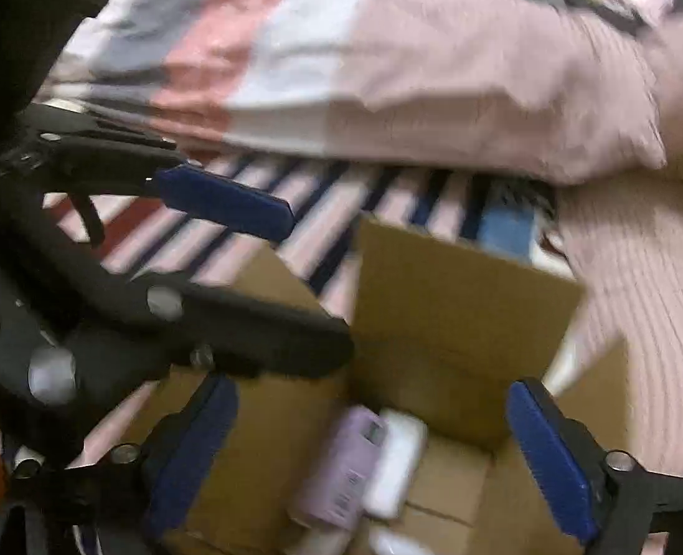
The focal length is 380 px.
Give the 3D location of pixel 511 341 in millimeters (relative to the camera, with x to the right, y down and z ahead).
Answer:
(93, 35, 195)

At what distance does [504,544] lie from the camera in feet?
0.52

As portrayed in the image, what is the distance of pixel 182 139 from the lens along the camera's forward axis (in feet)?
1.88

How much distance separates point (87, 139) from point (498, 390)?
250 mm

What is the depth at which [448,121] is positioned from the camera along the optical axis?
0.43m

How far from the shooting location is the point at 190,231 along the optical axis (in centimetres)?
45.6

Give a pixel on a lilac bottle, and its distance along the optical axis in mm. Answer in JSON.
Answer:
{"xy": [342, 474], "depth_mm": 231}

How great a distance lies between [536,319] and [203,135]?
54.9 centimetres

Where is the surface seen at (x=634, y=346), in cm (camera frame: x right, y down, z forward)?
(24.6, 5.9, 25.2)

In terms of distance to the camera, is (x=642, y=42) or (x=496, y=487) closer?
(x=496, y=487)

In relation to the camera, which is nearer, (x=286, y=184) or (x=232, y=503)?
(x=232, y=503)

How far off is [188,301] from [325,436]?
20.5 cm

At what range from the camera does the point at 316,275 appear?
0.41 metres

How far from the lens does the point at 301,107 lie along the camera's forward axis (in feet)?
1.59

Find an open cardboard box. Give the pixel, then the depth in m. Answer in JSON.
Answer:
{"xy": [432, 324], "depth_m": 0.214}

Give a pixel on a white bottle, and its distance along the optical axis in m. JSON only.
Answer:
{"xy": [398, 464], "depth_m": 0.249}

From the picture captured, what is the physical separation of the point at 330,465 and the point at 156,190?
199 mm

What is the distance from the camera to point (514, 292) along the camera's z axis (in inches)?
7.28

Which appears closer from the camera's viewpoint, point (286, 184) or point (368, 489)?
point (368, 489)

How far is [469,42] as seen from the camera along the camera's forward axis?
0.41m
